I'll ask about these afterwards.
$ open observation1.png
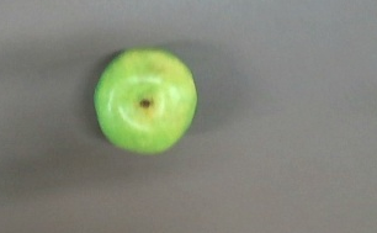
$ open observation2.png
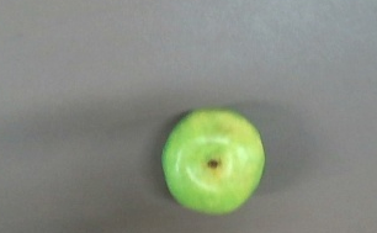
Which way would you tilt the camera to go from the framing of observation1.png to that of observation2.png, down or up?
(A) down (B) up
B

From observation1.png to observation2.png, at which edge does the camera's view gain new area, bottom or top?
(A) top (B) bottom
A

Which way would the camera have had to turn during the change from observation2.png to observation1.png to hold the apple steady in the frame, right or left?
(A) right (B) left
B

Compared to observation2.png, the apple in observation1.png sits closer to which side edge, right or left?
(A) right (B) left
B

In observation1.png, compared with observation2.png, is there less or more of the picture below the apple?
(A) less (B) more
B

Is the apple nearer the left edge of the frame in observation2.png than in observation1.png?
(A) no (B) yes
A

